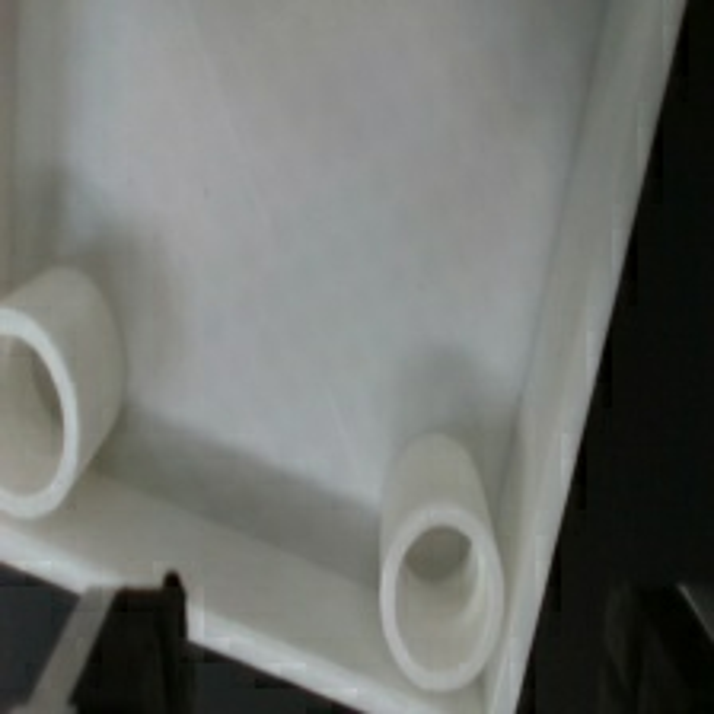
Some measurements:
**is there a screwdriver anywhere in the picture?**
no, there's no screwdriver in view.

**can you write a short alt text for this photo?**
a white panel with raised edges and two hollow round sockets near its corners, seen up close against a dark background.

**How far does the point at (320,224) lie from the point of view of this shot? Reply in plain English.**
Its depth is about 5.6 inches.

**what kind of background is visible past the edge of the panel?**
a dark, nearly black surface

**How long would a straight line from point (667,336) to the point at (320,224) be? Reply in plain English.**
~4.1 inches

